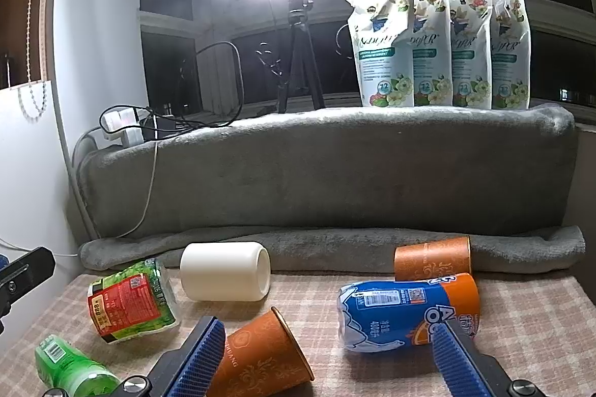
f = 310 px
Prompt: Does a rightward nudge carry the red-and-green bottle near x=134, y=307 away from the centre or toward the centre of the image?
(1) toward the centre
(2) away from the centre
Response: 1

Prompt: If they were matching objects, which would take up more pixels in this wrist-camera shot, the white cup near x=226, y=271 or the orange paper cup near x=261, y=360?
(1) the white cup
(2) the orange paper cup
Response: 2

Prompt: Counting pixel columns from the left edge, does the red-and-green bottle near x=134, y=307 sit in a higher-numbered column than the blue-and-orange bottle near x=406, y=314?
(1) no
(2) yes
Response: 1

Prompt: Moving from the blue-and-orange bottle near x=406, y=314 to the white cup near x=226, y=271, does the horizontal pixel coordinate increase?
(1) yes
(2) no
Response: 2

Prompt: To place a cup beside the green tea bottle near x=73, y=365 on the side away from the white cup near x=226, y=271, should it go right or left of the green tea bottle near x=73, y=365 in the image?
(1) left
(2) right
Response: 1

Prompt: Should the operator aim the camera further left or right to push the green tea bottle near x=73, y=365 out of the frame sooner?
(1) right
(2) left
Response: 1

